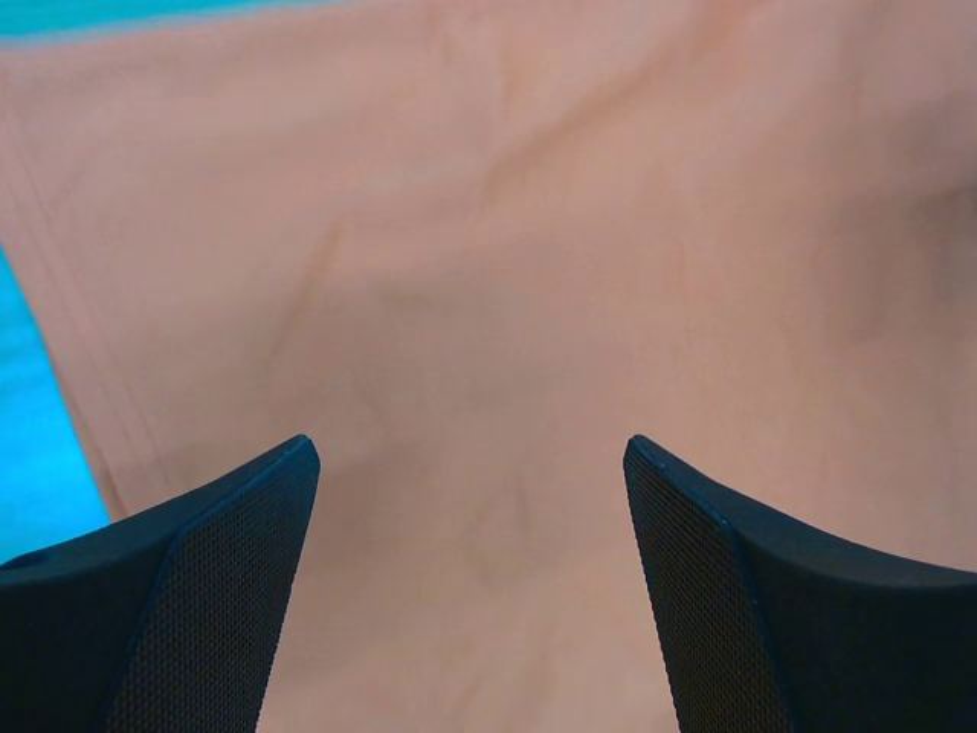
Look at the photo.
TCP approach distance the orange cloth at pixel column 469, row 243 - 11.2 centimeters
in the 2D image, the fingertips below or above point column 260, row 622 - above
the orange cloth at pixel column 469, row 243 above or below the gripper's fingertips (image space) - above
